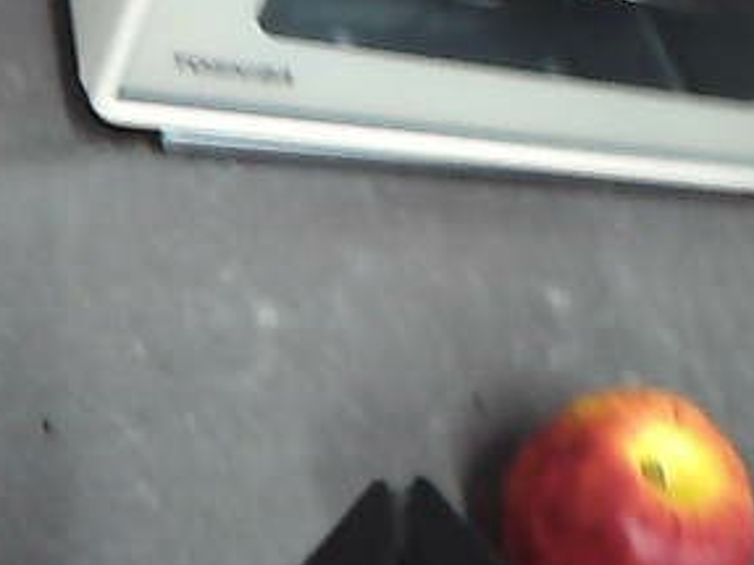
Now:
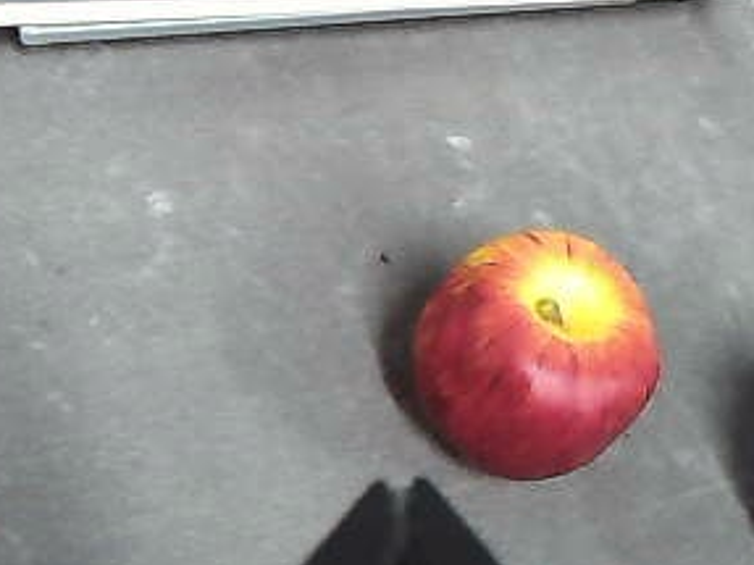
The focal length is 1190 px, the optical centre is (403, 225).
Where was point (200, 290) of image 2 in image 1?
[296, 406]
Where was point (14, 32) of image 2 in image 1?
[156, 135]
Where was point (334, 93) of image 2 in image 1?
[442, 235]
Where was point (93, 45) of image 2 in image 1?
[224, 158]
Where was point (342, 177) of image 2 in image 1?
[442, 317]
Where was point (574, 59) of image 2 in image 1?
[673, 237]
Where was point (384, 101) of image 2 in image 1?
[489, 250]
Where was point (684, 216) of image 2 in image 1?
out of view
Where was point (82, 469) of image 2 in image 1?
out of view
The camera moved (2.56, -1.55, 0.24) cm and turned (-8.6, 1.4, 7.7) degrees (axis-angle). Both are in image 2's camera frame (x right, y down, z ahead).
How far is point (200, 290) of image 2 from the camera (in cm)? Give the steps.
Match in image 1: (296, 406)
Lens distortion: small
Corrected for the turn = (296, 406) rotated by (8.6, -1.4, -7.7) degrees = (281, 241)
Parallax in x = 281 - 200 = 81 px
Pixels from centre = 281 - 403 = -122 px
Depth = (focal length * move right - pixels from centre * move ahead) / parallax = (1190 * 2.56 - (-122) * 0.24) / 81 = (3046.4 - (-29.28)) / 81 = 3075.68 / 81 = 38.0 cm
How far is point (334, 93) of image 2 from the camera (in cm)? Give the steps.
Match in image 1: (442, 235)
Lens distortion: small
Corrected for the turn = (442, 235) rotated by (8.6, -1.4, -7.7) degrees = (402, 52)
Parallax in x = 402 - 334 = 68 px
Pixels from centre = 402 - 403 = -1 px
Depth = (focal length * move right - pixels from centre * move ahead) / parallax = (1190 * 2.56 - (-1) * 0.24) / 68 = (3046.4 - (-0.24)) / 68 = 3046.64 / 68 = 44.8 cm
